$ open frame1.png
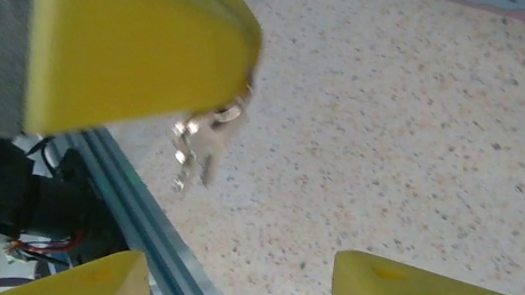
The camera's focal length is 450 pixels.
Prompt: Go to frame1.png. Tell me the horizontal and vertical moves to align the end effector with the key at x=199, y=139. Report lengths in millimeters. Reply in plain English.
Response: Correction is 8 mm left and 26 mm up.

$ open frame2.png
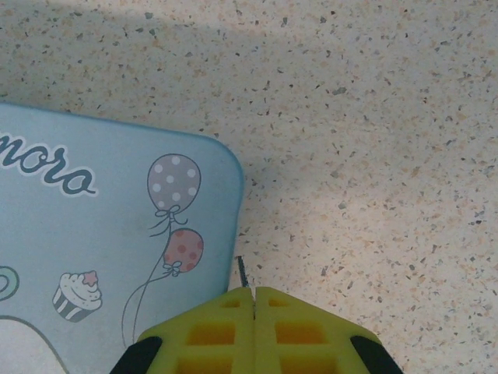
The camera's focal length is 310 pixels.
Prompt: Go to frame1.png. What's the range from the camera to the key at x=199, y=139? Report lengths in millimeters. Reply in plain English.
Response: Somewhere near 91 mm.

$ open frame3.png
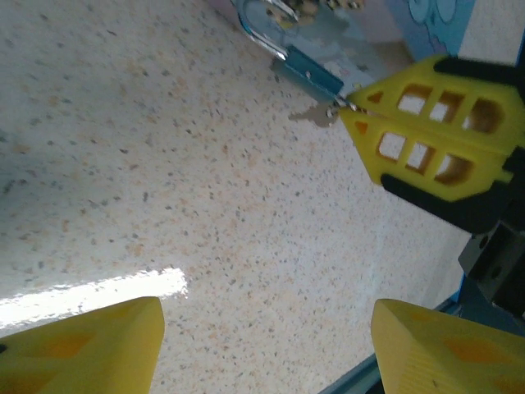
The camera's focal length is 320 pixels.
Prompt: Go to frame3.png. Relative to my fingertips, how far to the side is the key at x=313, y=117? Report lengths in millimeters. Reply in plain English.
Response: 30 mm right, roughly.

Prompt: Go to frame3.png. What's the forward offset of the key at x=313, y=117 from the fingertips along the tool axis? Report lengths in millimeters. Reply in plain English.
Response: Around 142 mm to go.

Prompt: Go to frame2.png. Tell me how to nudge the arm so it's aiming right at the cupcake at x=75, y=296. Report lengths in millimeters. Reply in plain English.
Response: It needs 55 mm left and 2 mm up.

